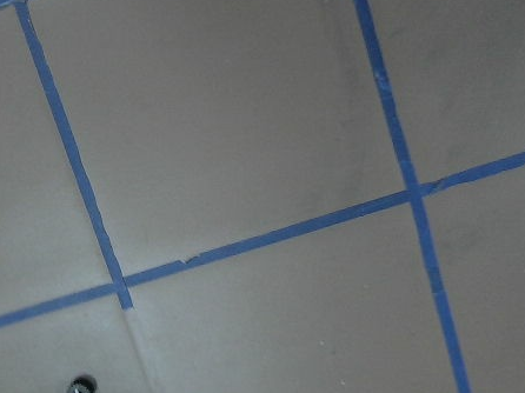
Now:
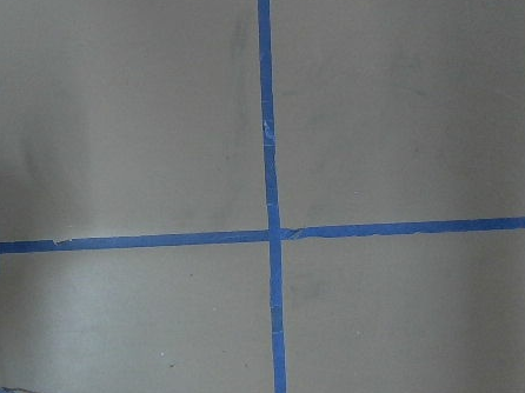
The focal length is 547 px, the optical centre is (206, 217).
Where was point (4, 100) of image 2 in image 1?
[88, 129]
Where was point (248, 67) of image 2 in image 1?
[343, 16]
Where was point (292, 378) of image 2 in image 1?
[464, 335]
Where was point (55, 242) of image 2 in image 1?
[184, 262]
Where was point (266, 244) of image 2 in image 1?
[407, 205]
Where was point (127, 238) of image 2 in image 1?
[256, 237]
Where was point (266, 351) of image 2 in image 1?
[431, 315]
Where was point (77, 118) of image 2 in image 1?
[169, 127]
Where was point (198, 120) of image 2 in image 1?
[300, 92]
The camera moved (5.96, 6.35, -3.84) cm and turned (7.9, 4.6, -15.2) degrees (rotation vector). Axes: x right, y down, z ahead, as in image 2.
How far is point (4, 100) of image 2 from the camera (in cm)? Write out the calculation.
Same point in image 1: (88, 129)
Lens distortion: small
Corrected for the turn = (88, 129) rotated by (-7.9, -4.6, 15.2) degrees = (62, 170)
Parallax in y = 170 - 100 = 70 px
Pixels from centre = 170 - 217 = -47 px
Depth = (focal length * move down - pixels from centre * move ahead) / parallax = (547 * 6.35 - (-47) * (-3.84)) / 70 = (3473.45 - 180.48) / 70 = 3292.97 / 70 = 47.0 cm
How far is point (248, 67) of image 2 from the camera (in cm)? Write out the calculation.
Same point in image 1: (343, 16)
Lens distortion: small
Corrected for the turn = (343, 16) rotated by (-7.9, -4.6, 15.2) degrees = (329, 135)
Parallax in x = 329 - 248 = 81 px
Pixels from centre = 329 - 206 = 123 px
Depth = (focal length * move right - pixels from centre * move ahead) / parallax = (547 * 5.96 - 123 * (-3.84)) / 81 = (3260.12 - (-472.32)) / 81 = 3732.44 / 81 = 46.1 cm
